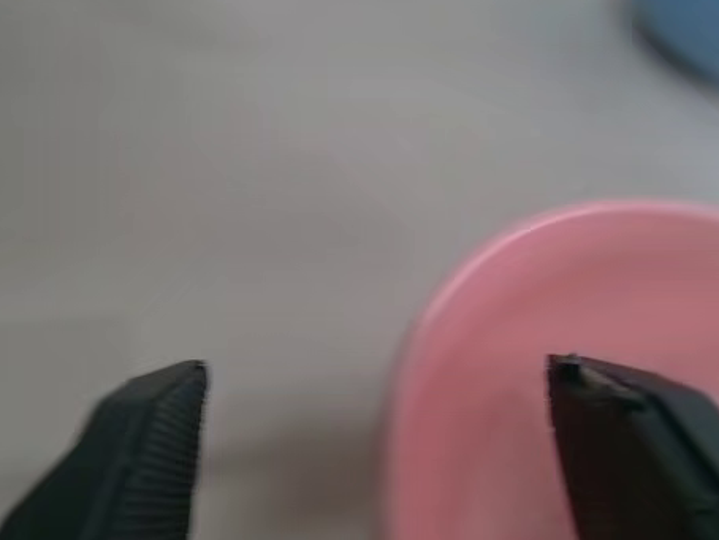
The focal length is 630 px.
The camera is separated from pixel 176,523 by 79 millimetres.
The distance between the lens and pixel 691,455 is 68 millimetres.
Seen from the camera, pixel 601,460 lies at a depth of 82 millimetres.
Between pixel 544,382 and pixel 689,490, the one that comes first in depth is pixel 689,490.
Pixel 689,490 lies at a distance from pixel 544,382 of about 56 millimetres.
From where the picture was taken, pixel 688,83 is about 245 millimetres away.
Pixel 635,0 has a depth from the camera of 256 millimetres.
